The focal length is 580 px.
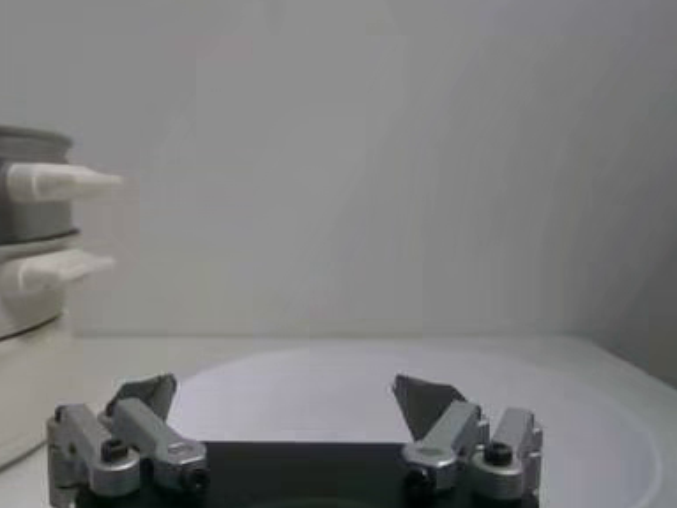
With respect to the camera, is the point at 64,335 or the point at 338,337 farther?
the point at 338,337

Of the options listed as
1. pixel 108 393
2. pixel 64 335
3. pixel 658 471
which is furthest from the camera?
pixel 108 393

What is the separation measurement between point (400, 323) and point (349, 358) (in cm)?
20.5

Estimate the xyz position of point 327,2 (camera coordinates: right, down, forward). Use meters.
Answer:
(-0.014, -0.290, 0.672)

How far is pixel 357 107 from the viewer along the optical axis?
2.276 feet

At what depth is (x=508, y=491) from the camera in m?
0.150

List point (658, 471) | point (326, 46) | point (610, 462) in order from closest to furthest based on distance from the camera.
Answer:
point (658, 471), point (610, 462), point (326, 46)

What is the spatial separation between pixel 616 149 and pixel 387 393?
17.35 inches

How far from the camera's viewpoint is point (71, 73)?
0.652 m

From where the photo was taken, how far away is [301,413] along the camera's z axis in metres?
0.453

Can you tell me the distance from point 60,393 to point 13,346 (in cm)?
7.6

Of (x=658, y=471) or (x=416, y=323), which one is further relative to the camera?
(x=416, y=323)

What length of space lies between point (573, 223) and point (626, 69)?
186 mm

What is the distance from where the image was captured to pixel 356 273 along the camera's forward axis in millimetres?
728

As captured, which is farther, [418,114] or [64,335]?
[418,114]

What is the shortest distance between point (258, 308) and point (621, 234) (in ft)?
1.480

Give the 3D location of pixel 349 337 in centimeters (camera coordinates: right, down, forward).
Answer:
(1.1, 10.5, 74.0)

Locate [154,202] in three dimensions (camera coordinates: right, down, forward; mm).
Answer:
(-227, -63, 688)

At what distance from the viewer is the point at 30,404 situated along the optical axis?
378mm

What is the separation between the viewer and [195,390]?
1.462 ft

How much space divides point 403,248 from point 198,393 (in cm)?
36.1

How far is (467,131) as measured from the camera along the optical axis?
28.08 inches

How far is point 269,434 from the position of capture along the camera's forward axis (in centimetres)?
42.0
